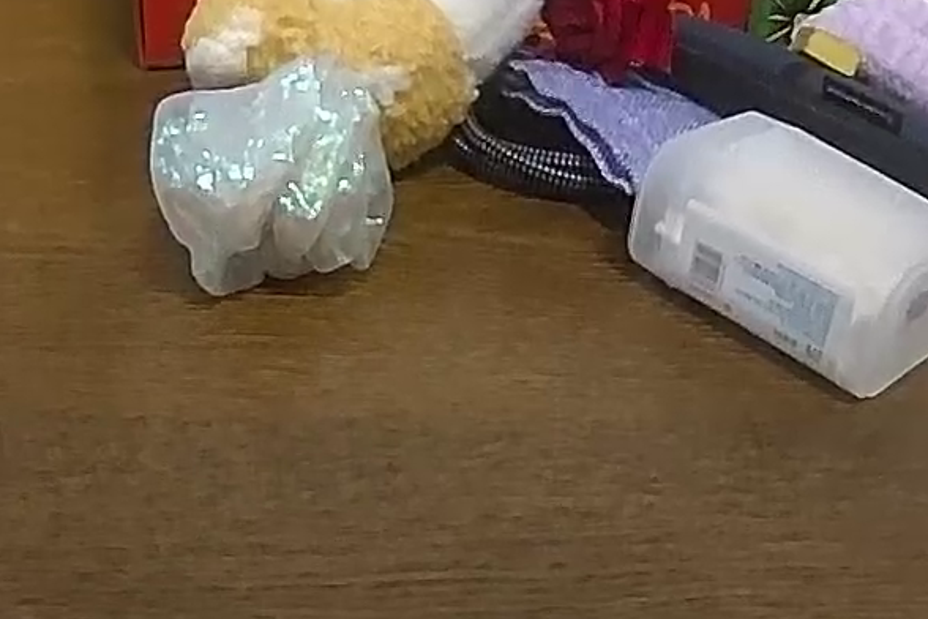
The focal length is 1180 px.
Since the dark zip case at pixel (845, 119) won't move, the red flower at pixel (624, 0) must go to the right in the image to meet it.
The plush alpaca at pixel (403, 16) is offset from the dark zip case at pixel (845, 119), in the camera's directions, by 14.2 centimetres to the left, 2.6 centimetres up and 0.0 centimetres back.
For the translucent cotton-swab box at pixel (805, 253) to get to the iridescent pouch at pixel (269, 182), it must be dragged across the image to the left.
Toward the iridescent pouch at pixel (269, 182), the plush alpaca at pixel (403, 16) must move in the image in this vertical direction: down.
In this shot, the vertical image direction of the red flower at pixel (624, 0) with respect to the translucent cotton-swab box at pixel (805, 253) is up.
